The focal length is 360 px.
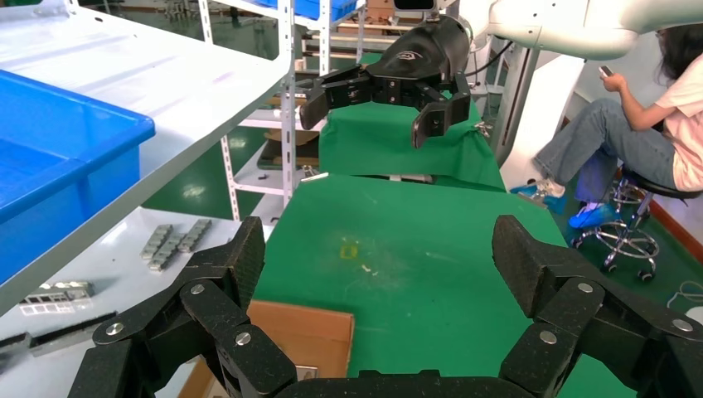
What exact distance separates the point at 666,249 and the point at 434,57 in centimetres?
260.7

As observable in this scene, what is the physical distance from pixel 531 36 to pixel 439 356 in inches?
19.53

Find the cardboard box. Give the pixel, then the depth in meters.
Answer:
[298, 331], 0.537 meters

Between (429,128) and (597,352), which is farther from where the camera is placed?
(429,128)

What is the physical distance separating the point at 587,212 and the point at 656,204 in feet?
2.513

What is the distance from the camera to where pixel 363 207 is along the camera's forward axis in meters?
0.817

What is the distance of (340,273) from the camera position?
25.34 inches

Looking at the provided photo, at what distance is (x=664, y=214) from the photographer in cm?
236.4

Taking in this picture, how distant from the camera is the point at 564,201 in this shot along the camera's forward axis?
8.193ft

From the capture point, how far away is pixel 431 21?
0.407 metres

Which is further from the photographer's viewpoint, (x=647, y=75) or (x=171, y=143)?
(x=647, y=75)

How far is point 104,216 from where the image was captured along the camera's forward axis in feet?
0.998

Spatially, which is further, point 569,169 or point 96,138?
point 569,169

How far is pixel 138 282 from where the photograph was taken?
29.79 inches

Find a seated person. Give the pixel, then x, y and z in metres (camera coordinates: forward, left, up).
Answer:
[655, 107], at (1.533, -1.300, 0.412)

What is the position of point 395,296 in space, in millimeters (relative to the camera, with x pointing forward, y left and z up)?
(606, -73, -156)

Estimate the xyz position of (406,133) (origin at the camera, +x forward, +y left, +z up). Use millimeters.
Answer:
(1354, -203, 264)

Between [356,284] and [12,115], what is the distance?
49.1 centimetres

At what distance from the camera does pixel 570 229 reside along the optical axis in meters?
2.270
